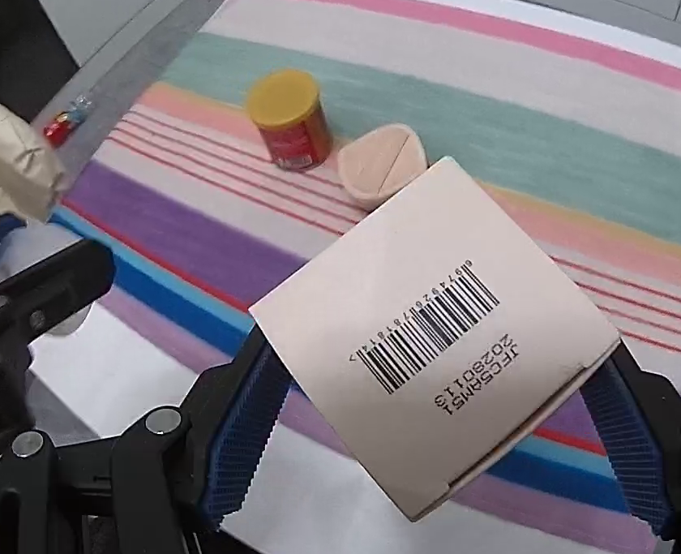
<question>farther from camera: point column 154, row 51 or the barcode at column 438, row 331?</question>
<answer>point column 154, row 51</answer>
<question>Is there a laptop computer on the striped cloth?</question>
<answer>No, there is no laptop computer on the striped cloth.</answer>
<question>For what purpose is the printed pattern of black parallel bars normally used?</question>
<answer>Identifying a product by scanning</answer>
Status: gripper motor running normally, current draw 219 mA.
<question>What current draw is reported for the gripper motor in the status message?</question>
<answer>The reported current draw is 219 mA.</answer>
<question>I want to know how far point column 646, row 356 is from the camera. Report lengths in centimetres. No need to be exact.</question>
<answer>28 centimetres</answer>
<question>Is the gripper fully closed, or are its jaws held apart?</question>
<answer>The gripper is partly open, with its jaws held apart around a box.</answer>
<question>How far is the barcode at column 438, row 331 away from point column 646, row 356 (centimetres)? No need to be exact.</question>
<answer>27 centimetres</answer>
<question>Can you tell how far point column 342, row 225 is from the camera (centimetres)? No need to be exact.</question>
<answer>37 centimetres</answer>
